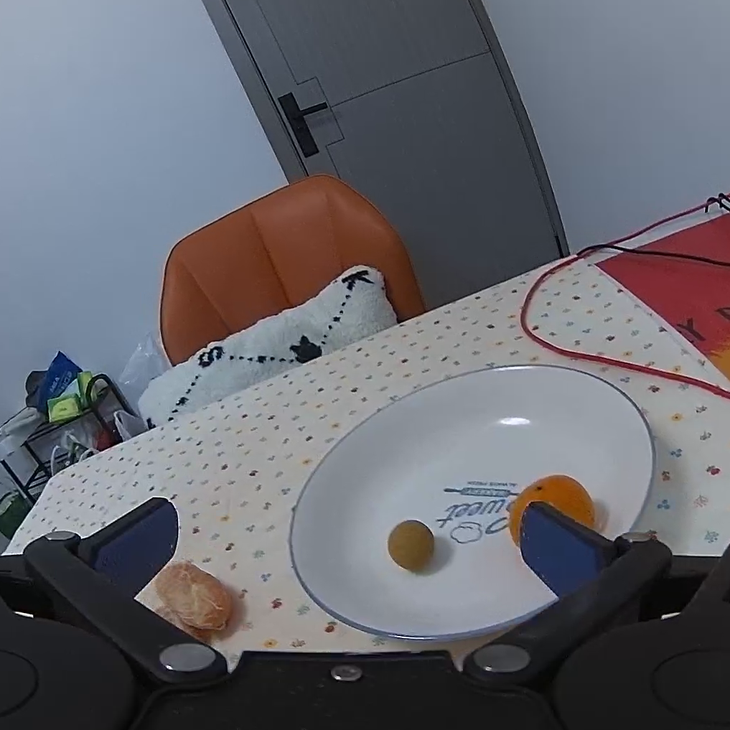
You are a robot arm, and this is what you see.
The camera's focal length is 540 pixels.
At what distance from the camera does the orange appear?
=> 9.3 inches
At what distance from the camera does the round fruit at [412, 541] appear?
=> 10.8 inches
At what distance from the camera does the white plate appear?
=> 13.8 inches
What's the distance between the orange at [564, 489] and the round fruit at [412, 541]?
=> 3.4 inches
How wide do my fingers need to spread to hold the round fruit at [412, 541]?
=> 1.0 inches
